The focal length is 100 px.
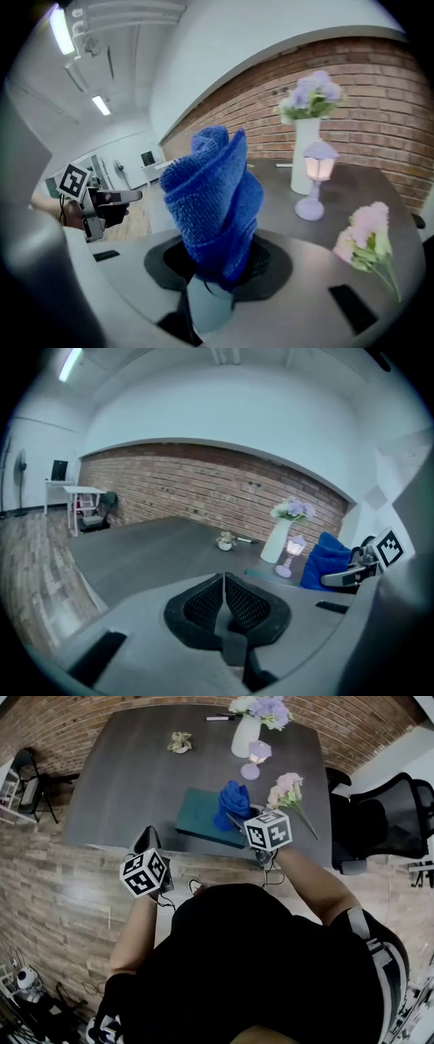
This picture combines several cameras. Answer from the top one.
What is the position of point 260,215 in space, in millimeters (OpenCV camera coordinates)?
(113, 115, 267)

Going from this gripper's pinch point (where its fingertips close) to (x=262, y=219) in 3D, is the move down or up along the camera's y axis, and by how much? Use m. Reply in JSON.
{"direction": "down", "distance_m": 0.067}

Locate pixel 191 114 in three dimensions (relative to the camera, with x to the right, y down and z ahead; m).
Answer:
(-0.385, -0.826, 1.261)

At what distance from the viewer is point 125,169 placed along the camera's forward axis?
3036 mm

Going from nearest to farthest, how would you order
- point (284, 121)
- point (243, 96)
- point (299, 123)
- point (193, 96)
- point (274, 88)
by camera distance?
point (299, 123) < point (284, 121) < point (274, 88) < point (243, 96) < point (193, 96)

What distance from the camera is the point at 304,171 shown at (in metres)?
0.26

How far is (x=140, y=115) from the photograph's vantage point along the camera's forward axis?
3009 mm

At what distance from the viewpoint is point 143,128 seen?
125.98 inches

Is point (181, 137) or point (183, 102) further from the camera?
point (181, 137)

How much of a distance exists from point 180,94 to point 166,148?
2.37 m

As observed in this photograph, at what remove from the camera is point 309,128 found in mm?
215

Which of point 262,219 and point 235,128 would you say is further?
point 235,128

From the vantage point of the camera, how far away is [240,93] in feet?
2.17

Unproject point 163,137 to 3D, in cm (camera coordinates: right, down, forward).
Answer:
(-153.1, -102.0, 251.7)

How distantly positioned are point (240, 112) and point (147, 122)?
4.17 meters

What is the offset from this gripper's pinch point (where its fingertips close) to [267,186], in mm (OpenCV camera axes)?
(203, -8, 290)

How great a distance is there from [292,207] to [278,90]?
0.66 metres

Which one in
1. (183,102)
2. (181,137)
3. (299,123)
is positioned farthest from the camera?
(181,137)

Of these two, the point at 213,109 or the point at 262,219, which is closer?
the point at 262,219

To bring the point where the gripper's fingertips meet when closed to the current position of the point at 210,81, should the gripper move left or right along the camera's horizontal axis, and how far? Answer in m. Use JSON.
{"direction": "left", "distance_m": 0.066}

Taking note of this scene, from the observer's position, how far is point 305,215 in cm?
20.4

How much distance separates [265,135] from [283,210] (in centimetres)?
57.9

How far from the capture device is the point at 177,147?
2.13m

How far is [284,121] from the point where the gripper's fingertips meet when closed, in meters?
0.35

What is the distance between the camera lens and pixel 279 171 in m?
0.49

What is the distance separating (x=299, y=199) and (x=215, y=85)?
0.95 m

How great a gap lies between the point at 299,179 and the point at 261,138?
19.75 inches
